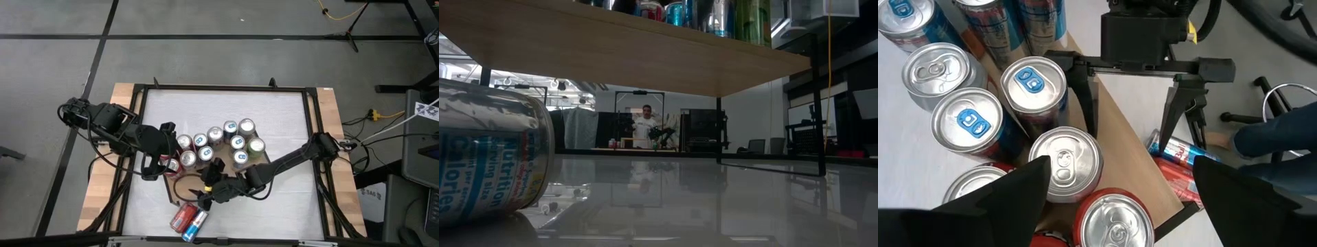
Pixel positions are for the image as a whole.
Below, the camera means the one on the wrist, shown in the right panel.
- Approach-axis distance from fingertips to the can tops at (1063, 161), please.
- Along the gripper's pointing direction, the can tops at (1063, 161) lies ahead of the fingertips by 1.8 in.
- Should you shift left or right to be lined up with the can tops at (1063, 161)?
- Compared with the jaws, the can tops at (1063, 161) is off to the left.
